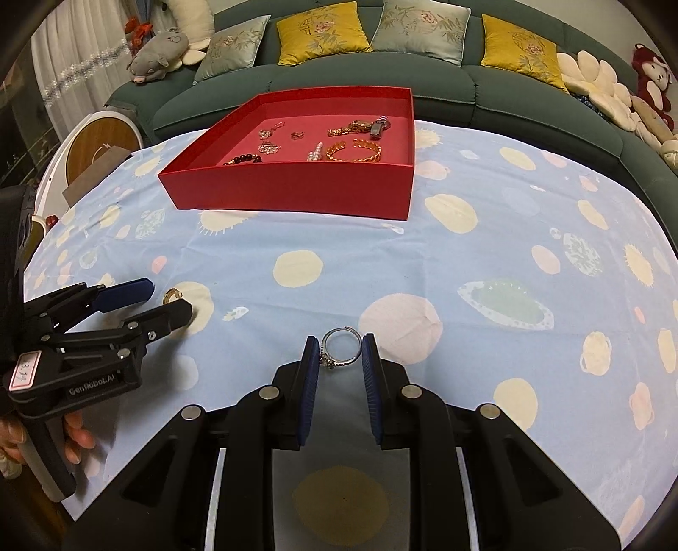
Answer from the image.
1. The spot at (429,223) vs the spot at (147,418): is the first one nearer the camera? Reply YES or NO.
NO
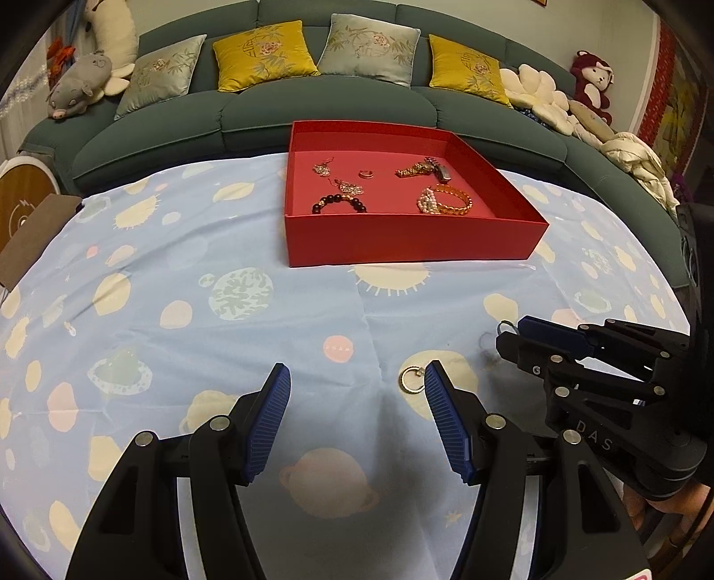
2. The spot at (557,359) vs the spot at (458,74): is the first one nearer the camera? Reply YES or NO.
YES
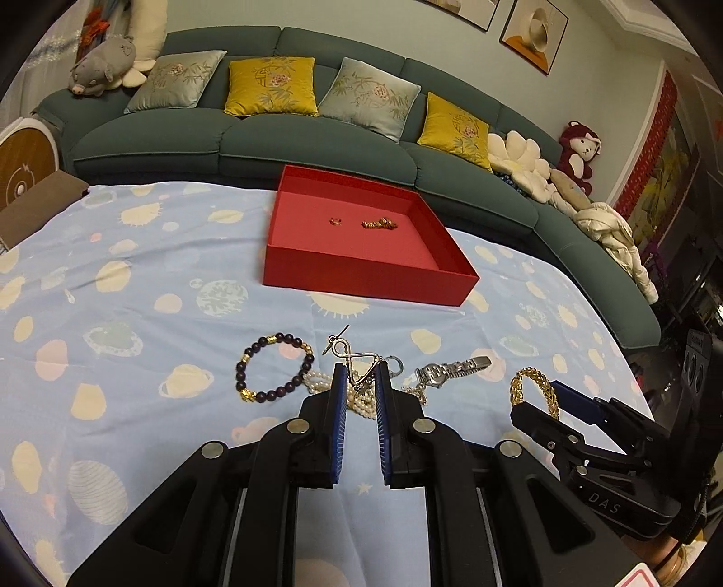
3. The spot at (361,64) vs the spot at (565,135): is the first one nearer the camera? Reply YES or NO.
YES
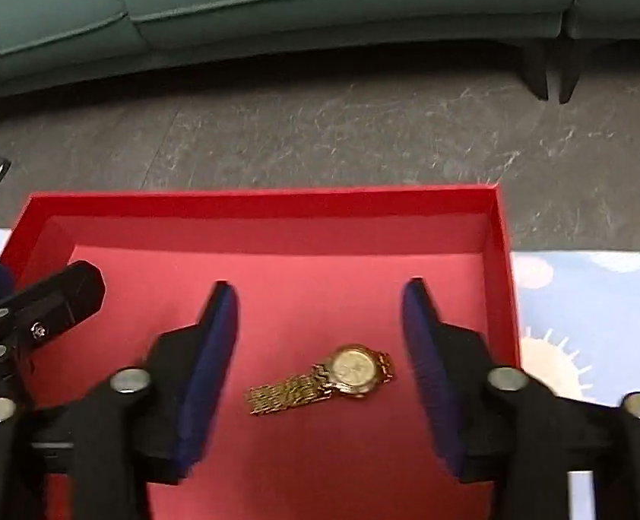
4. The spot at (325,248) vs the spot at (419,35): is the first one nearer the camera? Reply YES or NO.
YES
